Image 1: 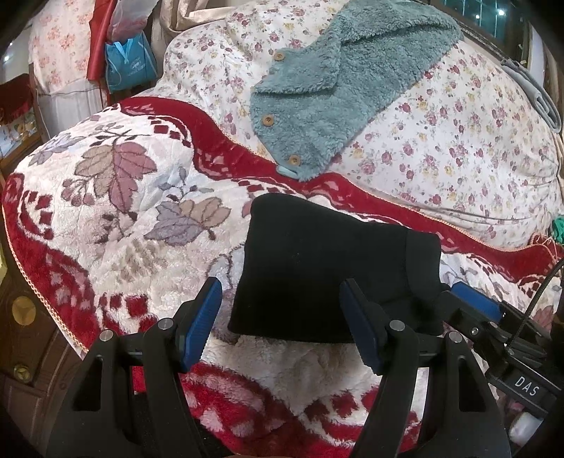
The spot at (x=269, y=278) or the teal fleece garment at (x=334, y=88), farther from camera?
The teal fleece garment at (x=334, y=88).
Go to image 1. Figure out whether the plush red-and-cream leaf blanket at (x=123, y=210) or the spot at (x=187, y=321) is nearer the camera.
The spot at (x=187, y=321).
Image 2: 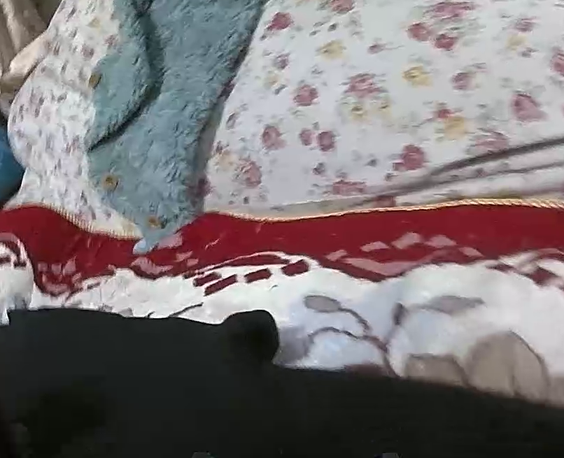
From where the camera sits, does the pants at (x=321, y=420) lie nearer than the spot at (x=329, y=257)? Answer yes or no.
Yes.
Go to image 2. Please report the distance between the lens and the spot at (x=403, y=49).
39.5 centimetres.
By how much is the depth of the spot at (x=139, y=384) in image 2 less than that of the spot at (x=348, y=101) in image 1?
17.3 centimetres.
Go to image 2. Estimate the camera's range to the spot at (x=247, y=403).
18.3 centimetres.
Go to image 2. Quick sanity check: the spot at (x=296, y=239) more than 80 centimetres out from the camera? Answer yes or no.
No.
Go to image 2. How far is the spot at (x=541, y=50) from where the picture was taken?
32.2 centimetres.
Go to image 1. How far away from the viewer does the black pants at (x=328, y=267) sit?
17.8 centimetres.
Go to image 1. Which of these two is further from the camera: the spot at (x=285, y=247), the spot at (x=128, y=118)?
The spot at (x=128, y=118).
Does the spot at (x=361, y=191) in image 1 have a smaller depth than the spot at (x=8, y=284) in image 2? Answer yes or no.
Yes.
